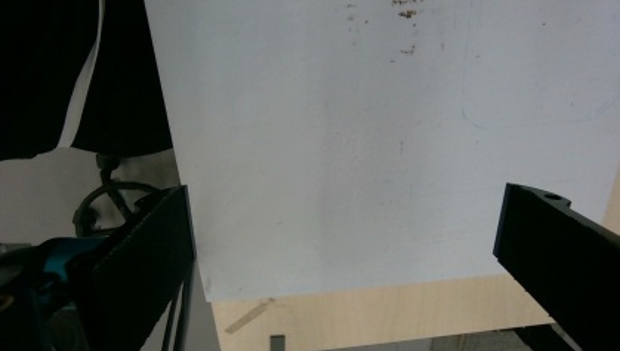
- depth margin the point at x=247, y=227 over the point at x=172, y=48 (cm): 7
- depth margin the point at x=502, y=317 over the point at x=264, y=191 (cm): 12
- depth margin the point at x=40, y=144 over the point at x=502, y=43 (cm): 8
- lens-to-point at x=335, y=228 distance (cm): 37
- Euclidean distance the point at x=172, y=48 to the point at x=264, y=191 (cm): 17
